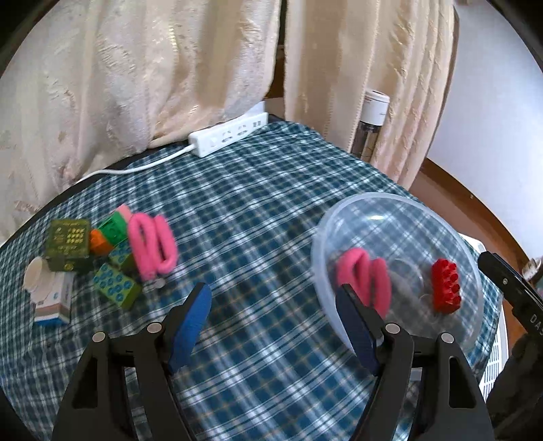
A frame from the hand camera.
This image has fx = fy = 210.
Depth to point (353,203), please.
235 mm
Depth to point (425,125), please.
890 mm
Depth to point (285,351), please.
152 mm
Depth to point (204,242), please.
225 mm
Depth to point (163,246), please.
195 mm
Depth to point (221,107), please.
307 mm
